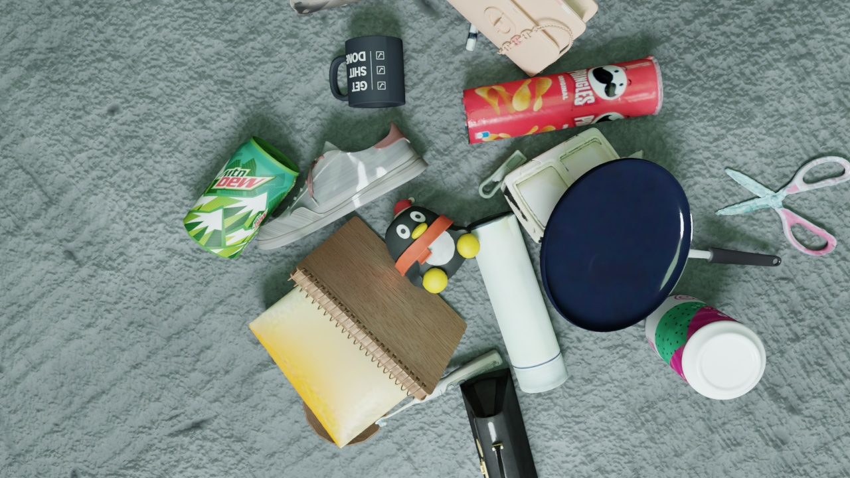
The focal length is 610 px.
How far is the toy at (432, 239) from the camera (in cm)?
76.7
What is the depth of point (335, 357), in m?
0.736
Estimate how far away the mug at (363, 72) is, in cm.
76.3
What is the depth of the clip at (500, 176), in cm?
78.4
